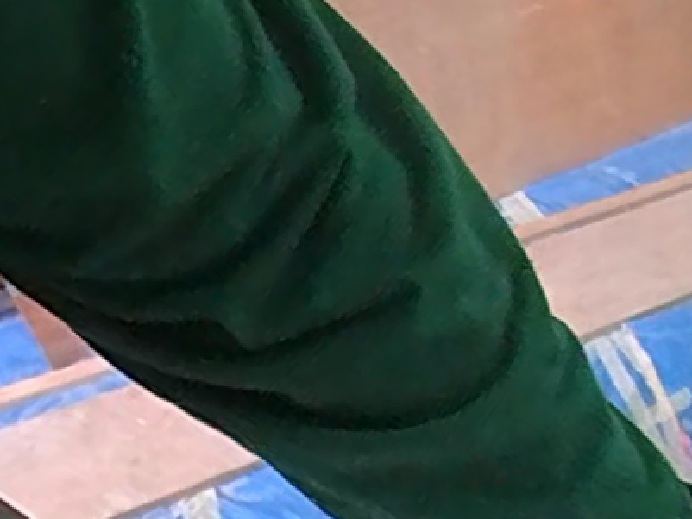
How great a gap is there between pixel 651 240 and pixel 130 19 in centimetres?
129.6

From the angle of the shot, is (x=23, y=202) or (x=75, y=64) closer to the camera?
(x=75, y=64)

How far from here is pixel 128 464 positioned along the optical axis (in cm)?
134.0

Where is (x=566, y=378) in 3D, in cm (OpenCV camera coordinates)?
(7.5, 4.0, 32.6)

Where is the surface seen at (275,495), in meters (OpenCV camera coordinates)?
(-0.079, 0.292, 1.299)

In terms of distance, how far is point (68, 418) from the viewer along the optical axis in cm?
140.4

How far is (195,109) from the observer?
0.270m

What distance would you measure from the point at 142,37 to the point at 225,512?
1.113m

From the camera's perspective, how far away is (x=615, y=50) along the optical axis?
1.488 meters

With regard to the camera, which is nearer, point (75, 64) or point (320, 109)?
point (75, 64)

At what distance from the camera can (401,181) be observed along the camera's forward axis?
316 mm

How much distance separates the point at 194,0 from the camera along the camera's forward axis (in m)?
0.268

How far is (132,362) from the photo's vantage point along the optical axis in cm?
32.6

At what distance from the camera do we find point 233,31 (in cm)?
28.0

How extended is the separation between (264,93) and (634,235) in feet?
4.044

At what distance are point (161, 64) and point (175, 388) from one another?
0.364 feet

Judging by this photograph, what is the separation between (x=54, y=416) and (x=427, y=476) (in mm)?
1168

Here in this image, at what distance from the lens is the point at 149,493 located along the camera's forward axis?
1315mm

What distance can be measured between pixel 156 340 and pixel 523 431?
11.5 centimetres

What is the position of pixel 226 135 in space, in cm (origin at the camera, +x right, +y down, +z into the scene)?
(-3.2, -3.5, 28.0)
